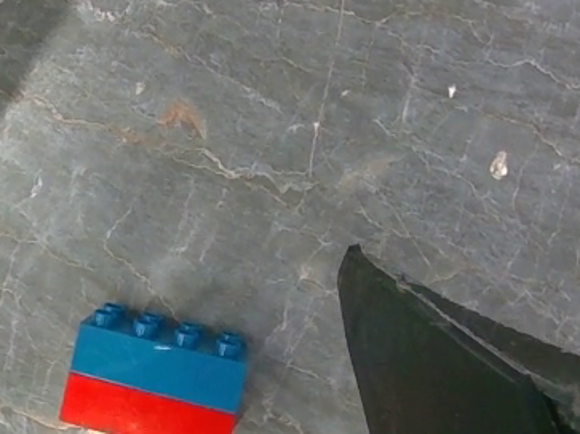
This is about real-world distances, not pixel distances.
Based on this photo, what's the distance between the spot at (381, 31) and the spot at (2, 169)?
166 mm or so.
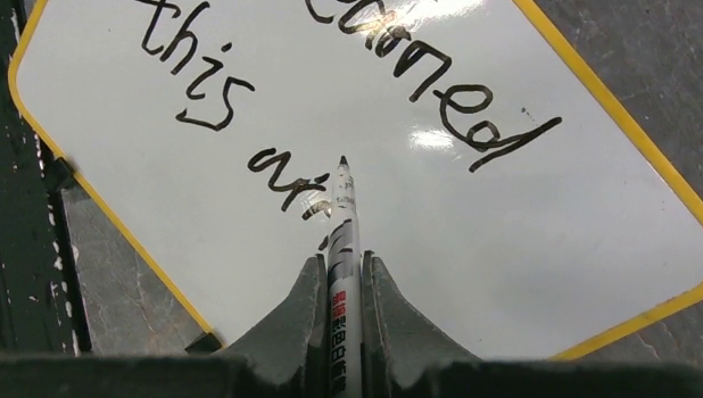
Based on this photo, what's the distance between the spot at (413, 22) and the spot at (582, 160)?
96 mm or so.
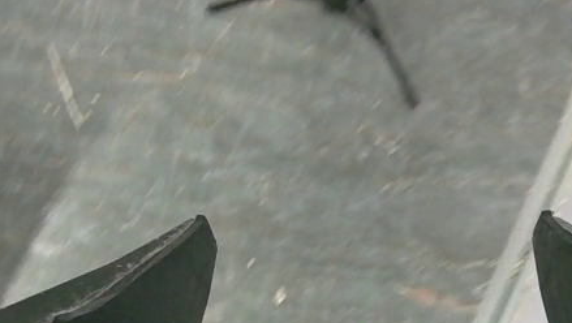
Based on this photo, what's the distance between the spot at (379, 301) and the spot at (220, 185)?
156 mm or so.
